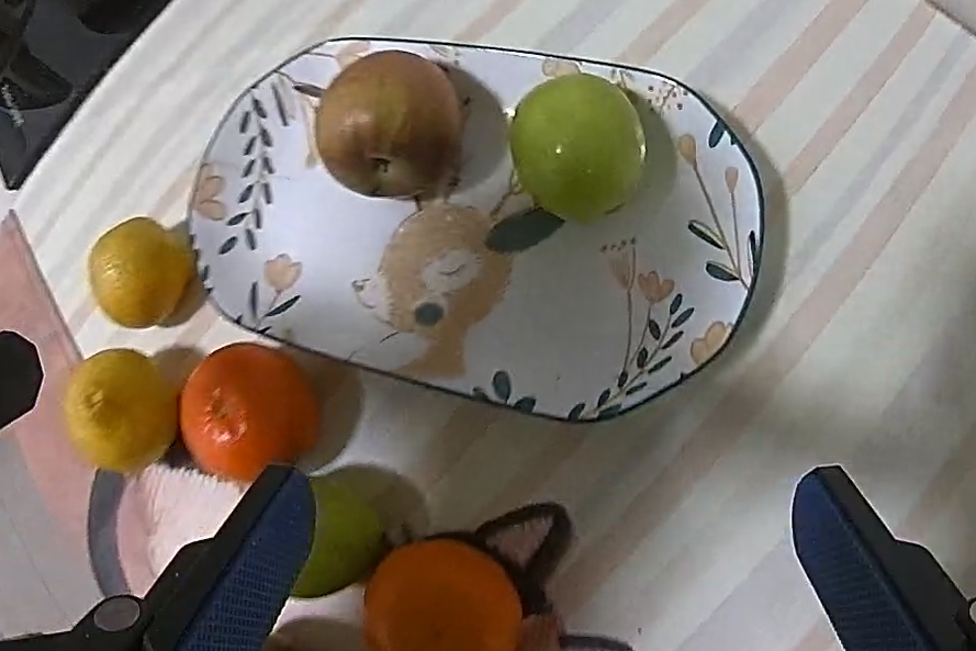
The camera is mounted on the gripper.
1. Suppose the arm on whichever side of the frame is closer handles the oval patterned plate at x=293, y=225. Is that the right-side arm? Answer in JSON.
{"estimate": "no"}
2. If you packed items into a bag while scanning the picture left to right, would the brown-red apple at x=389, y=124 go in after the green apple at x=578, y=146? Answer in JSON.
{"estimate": "no"}
